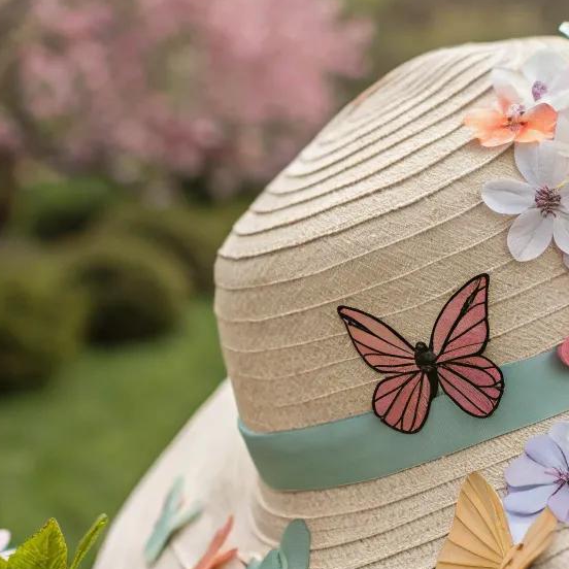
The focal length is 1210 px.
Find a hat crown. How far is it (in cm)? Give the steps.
Pixel: (380, 242)
Edges: (238, 410), (561, 39)
Span in pixels = sqrt((561 - 238)^2 + (410 - 39)^2) = 492 px
Actual span: about 17.8 cm
Depth = focal length * actual span / span in pixels = 1210 * 17.8 / 492 = 43.8 cm
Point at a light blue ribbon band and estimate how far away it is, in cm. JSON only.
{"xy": [428, 443], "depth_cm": 42.5}
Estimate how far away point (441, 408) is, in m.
0.422
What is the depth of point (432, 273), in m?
0.422
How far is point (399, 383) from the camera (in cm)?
42.4
